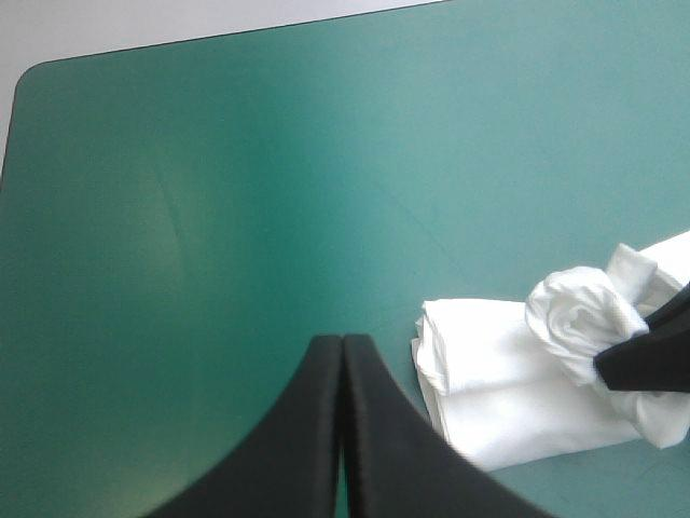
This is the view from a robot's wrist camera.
Q: Tell me which of the spot at pixel (238, 452) and the spot at pixel (196, 174) is more distant from the lens.
A: spot at pixel (196, 174)
Q: How far is the spot at pixel (177, 121) from me, looking through this camera? Give it in meters.
A: 0.543
Q: Do you think the spot at pixel (576, 207) or the spot at pixel (278, 19) is closer to the camera?
A: spot at pixel (576, 207)
Q: At what distance from the camera does the spot at pixel (327, 394) appear? Give it in meters.
A: 0.089
Q: Distance of the spot at pixel (368, 500) from the lens? Give it in meters.
A: 0.061
Q: Please compute the straight-line distance between the spot at pixel (238, 452) and the spot at pixel (278, 19). Give it in meters.
A: 0.578
